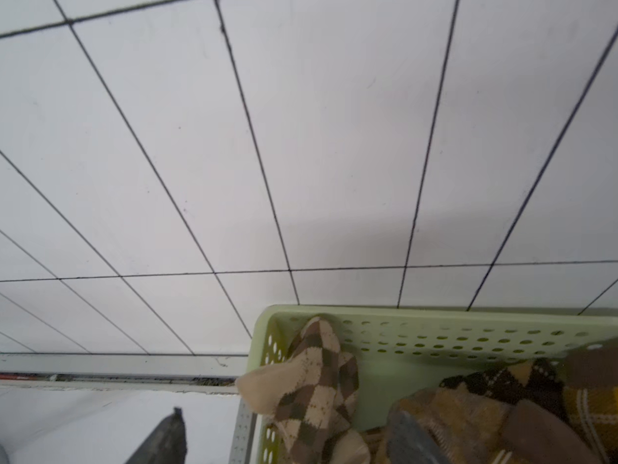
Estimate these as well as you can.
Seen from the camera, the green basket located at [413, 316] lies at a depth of 259 mm.
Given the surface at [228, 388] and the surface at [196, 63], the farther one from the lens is the surface at [228, 388].
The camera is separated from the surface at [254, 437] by 236 mm.
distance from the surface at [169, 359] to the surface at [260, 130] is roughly 307 mm
